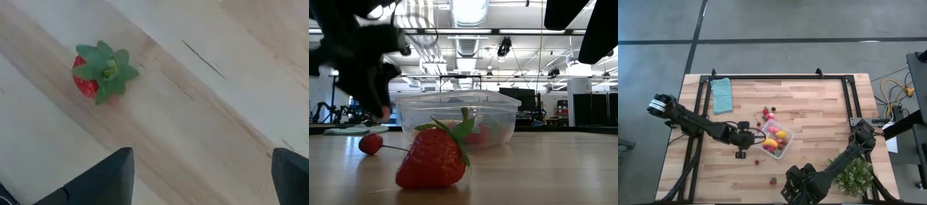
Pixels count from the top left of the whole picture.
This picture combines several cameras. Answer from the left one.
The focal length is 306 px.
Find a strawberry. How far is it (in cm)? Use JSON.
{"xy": [101, 73], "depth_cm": 17.4}
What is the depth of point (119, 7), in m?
0.203
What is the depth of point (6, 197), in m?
0.195
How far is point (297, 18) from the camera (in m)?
0.188
